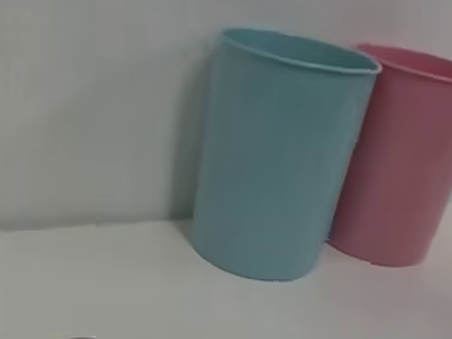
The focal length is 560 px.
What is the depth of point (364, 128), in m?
0.62
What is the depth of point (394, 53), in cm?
67.2
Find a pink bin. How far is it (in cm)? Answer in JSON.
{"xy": [416, 130], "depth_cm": 58.7}
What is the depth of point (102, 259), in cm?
56.5
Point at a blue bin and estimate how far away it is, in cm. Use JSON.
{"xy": [281, 133], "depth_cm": 51.7}
